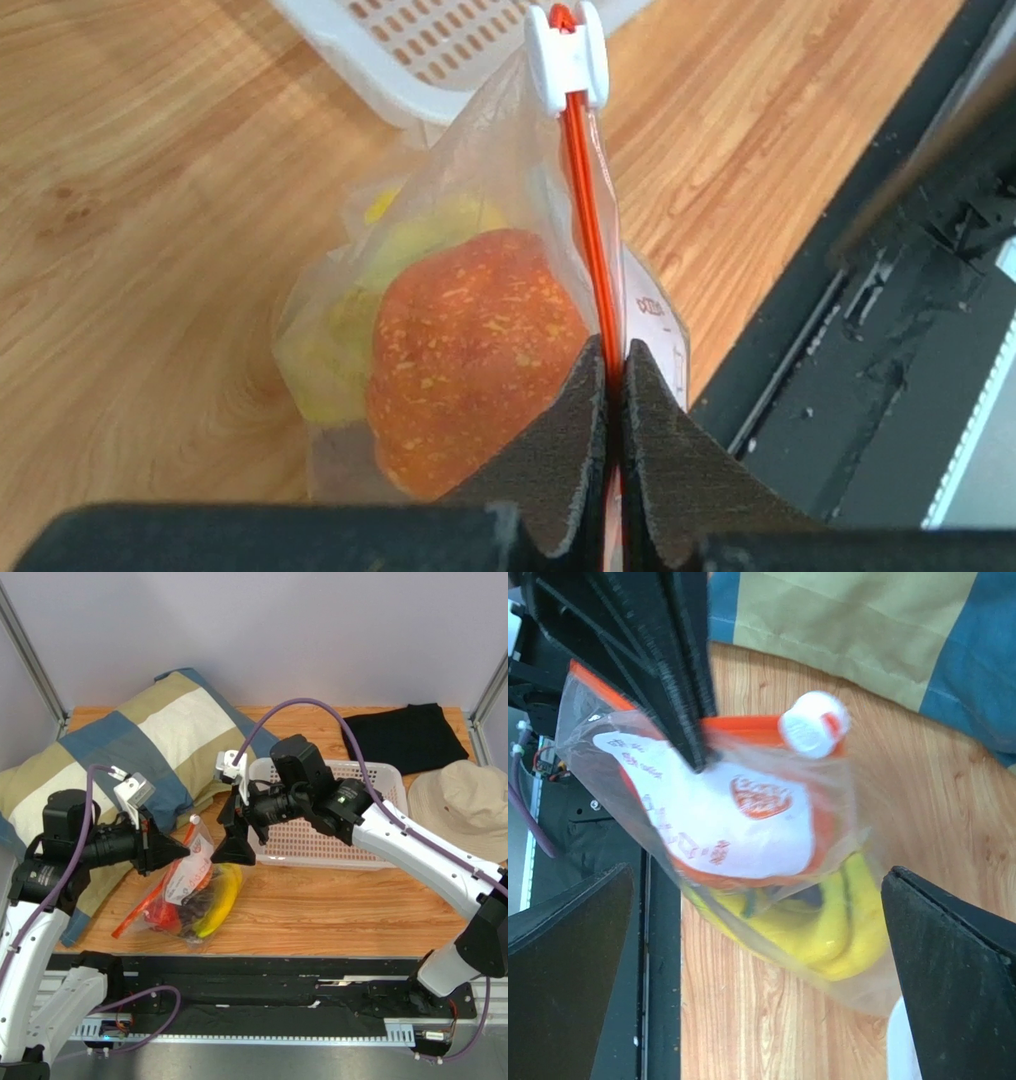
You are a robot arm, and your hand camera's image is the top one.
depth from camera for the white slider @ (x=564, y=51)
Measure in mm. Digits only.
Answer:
113
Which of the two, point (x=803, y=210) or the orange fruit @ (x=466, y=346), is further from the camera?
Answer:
point (x=803, y=210)
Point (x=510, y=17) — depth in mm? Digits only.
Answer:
453
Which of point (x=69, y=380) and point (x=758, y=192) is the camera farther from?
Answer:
point (x=758, y=192)
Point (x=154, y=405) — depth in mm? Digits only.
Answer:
359
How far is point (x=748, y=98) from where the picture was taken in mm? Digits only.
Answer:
501
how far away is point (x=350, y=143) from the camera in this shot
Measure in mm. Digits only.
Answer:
413
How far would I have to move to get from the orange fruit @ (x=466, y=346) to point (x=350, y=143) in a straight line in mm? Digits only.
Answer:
281
